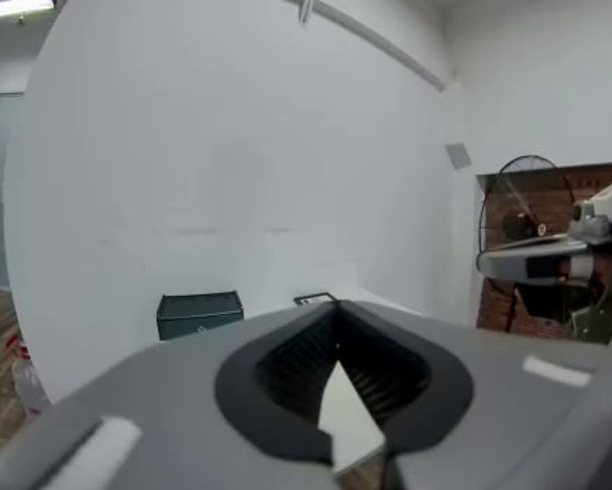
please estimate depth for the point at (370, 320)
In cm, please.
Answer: 8.9 centimeters
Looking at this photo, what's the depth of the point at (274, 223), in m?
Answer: 0.756 meters
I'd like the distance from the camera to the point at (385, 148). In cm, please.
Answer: 96.1 centimeters
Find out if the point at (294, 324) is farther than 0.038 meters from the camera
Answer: yep
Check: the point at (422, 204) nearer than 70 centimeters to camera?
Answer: nope
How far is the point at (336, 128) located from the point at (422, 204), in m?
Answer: 0.729 meters
